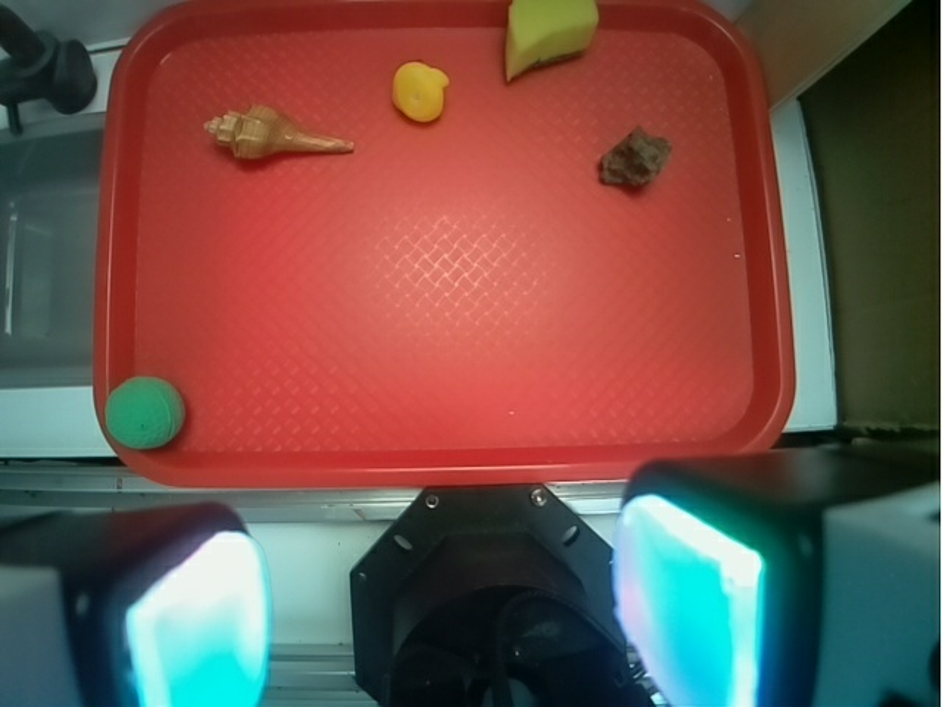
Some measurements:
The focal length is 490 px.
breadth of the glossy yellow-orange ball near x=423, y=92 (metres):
0.031
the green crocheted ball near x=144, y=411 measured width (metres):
0.044
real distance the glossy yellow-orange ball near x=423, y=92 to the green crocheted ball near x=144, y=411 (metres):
0.244
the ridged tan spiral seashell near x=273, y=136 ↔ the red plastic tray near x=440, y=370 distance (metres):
0.172
